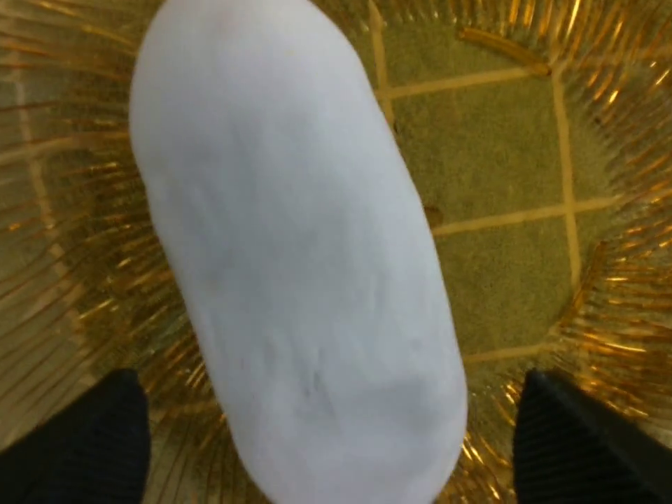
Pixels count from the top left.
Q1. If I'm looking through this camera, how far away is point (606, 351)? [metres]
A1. 0.190 metres from the camera.

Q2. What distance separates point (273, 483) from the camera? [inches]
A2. Maybe 5.6 inches.

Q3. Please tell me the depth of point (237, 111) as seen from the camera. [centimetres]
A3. Approximately 12.2 centimetres.

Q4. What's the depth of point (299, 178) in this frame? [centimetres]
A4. Close to 12.3 centimetres.

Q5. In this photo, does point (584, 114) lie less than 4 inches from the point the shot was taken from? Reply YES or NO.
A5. NO

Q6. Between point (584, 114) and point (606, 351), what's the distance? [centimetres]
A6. Roughly 7.0 centimetres in a straight line.

